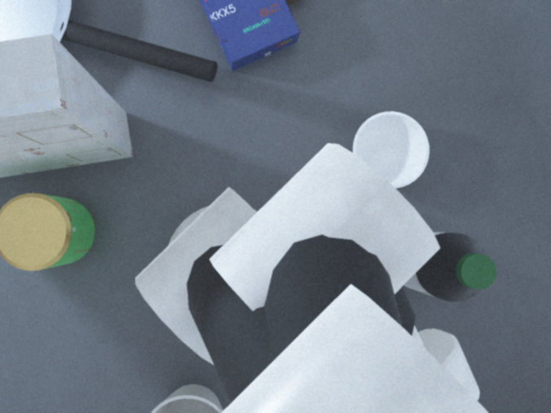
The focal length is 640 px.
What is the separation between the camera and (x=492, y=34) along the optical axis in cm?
74.4

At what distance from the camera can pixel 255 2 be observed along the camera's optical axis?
2.261ft

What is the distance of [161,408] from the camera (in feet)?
2.157

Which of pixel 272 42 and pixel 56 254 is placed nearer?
pixel 56 254

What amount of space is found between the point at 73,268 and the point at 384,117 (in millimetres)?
386

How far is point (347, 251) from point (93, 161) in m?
0.423

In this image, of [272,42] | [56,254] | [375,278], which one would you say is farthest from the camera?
[272,42]

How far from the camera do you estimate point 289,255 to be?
369 millimetres

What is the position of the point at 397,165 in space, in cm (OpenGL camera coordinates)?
(13.9, 4.6, -72.8)

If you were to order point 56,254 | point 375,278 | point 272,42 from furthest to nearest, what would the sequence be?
point 272,42, point 56,254, point 375,278

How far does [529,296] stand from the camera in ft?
2.418

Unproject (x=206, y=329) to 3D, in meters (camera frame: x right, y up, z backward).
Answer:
(-0.045, -0.080, -0.412)

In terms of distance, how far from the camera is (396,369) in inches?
9.93

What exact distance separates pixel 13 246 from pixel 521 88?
0.580m

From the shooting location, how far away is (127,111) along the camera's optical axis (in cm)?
71.5

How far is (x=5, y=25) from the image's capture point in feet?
2.313

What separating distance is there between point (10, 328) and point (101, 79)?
0.969 ft

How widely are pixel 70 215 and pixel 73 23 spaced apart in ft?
0.698

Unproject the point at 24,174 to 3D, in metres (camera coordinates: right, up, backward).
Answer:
(-0.281, 0.036, -0.705)

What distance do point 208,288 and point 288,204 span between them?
8.9cm

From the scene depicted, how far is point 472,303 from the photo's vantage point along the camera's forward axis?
0.733 m
